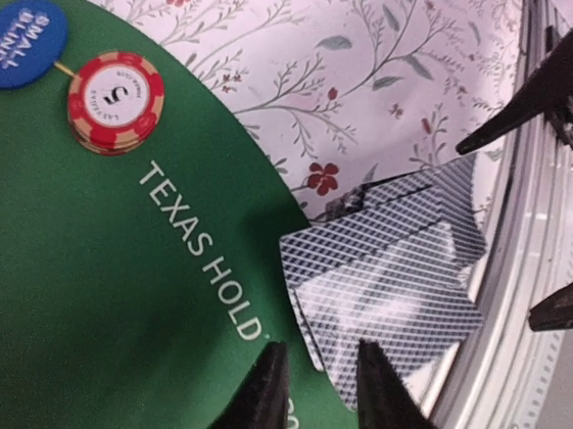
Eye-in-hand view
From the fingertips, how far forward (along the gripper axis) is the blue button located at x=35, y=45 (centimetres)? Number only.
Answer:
6.2
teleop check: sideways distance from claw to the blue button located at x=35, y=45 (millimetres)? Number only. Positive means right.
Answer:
-128
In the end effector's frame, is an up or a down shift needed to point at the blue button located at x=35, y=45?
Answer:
up
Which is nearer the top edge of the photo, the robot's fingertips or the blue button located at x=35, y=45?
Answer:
the blue button located at x=35, y=45
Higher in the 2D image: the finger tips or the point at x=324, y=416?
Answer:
the finger tips
